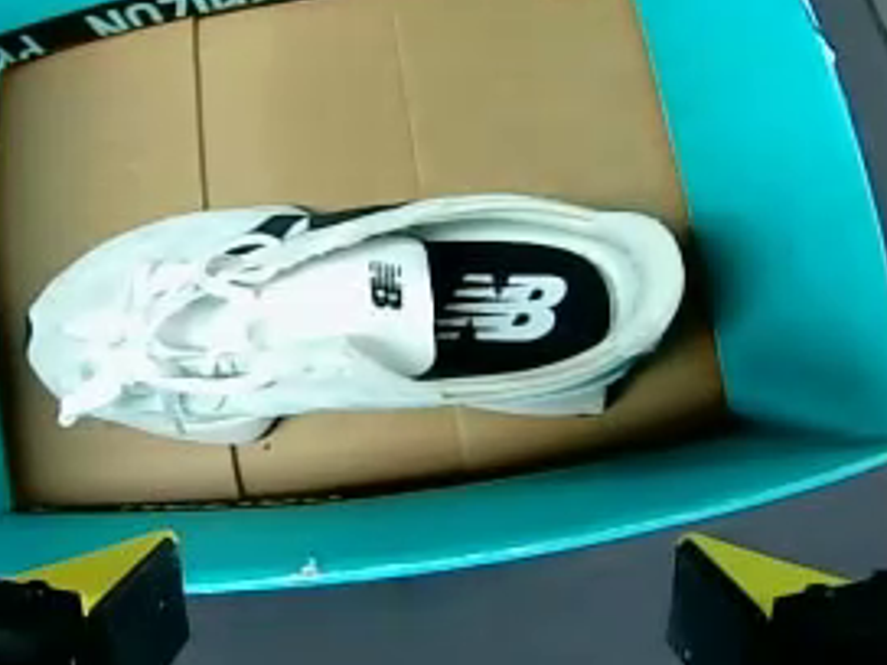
Query: Is the white sneaker more than 0.17 meters wide, edge to edge? Reply YES or NO.
Result: NO
